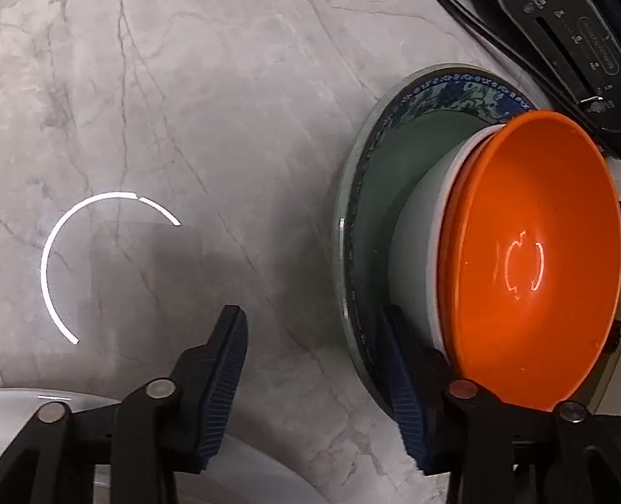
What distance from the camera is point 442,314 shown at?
95 mm

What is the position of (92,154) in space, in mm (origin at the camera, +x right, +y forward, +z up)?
(-80, 120, 34)

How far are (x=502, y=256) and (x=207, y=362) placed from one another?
4.69 inches

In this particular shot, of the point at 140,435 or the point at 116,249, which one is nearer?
the point at 140,435

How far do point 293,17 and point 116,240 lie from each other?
126mm

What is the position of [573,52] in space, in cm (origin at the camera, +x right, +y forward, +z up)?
(17.3, 17.7, 12.6)

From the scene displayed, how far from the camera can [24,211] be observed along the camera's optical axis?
0.358 feet

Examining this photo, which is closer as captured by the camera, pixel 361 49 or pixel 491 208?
pixel 491 208

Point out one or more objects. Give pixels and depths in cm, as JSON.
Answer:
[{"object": "white bowl", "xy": [421, 227], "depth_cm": 10.3}, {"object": "marble table", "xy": [78, 43], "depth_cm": 11.5}, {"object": "orange bowl", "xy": [532, 257], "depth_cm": 14.6}, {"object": "dark blue toaster", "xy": [569, 12], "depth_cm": 15.5}]

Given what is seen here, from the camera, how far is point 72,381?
11.6 cm

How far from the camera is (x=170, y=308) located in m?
0.133

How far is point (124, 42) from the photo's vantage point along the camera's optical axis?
123 millimetres

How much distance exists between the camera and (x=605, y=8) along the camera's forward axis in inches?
5.48

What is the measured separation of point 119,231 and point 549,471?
5.76 inches

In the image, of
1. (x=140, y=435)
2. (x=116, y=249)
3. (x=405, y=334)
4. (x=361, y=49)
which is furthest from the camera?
(x=361, y=49)

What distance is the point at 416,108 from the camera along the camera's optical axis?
125 millimetres

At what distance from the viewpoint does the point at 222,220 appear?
0.141 metres

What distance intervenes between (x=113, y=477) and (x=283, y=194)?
120 millimetres
